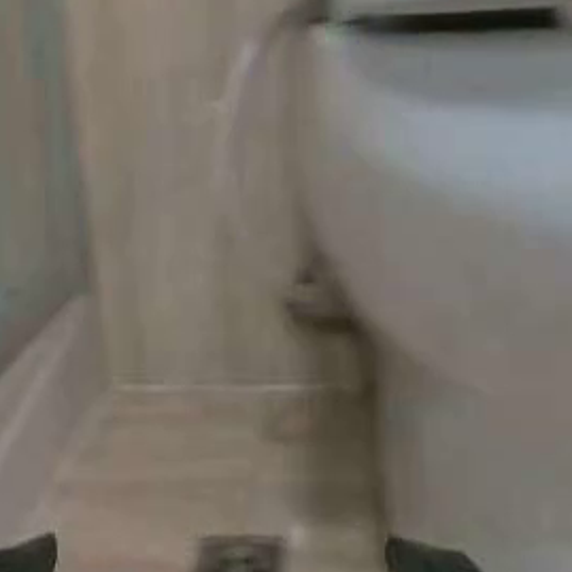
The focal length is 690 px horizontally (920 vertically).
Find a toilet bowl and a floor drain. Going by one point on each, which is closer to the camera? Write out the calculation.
Toilet bowl: pixel (564, 234), depth ~ 33.0 cm
Floor drain: pixel (239, 568), depth ~ 79.7 cm
Depths: 33.0 < 79.7
Closer to the camera: toilet bowl
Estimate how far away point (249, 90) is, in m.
1.007
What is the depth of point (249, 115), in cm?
101.7
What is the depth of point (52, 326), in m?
1.004
